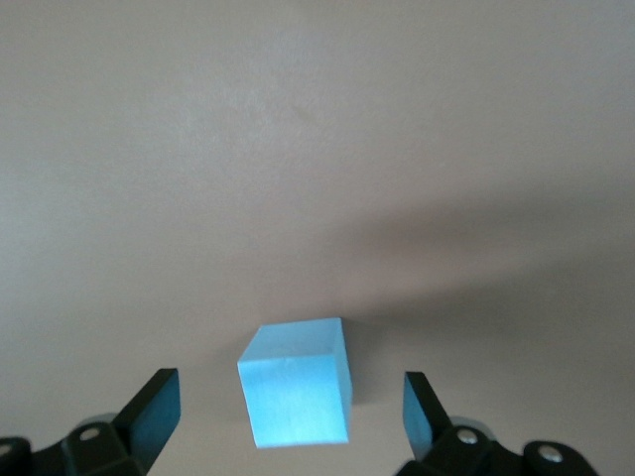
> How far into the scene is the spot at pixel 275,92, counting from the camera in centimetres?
~26.0 cm.
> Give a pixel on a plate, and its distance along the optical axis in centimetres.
I don't see a plate.
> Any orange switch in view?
No.
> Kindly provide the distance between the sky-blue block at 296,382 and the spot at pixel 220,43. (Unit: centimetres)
~22.4 cm.
